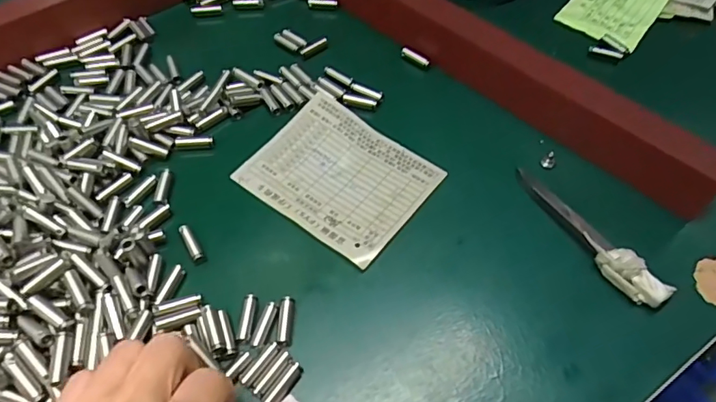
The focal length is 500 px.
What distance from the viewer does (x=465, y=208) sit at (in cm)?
30.7

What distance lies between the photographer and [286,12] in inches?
16.51

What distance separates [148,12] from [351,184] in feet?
0.778

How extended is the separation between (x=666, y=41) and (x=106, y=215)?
46.6 cm

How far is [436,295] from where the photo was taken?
27.9cm

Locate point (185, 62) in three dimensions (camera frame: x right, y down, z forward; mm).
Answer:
(-130, -105, 380)

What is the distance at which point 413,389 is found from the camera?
251mm

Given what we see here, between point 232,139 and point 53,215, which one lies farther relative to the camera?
point 232,139

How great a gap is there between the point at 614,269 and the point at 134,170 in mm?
291

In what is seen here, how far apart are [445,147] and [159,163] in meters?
0.188

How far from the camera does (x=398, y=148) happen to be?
335mm

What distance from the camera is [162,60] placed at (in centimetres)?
38.0

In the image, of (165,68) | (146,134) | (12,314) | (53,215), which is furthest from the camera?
(165,68)

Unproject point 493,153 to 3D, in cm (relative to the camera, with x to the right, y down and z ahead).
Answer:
(8.8, -3.1, 32.8)

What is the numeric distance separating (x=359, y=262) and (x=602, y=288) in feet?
0.444

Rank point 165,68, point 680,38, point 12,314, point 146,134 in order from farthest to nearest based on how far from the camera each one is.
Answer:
point 680,38 → point 165,68 → point 146,134 → point 12,314

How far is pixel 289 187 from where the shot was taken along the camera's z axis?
32.0cm

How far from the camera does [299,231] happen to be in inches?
11.77

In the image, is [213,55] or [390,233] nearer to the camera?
[390,233]

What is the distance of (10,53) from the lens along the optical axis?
37.2 centimetres

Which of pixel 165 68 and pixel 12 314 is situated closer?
pixel 12 314

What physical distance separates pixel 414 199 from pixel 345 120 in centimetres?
7.7

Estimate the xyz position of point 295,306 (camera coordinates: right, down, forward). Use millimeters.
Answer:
(-34, 57, 274)
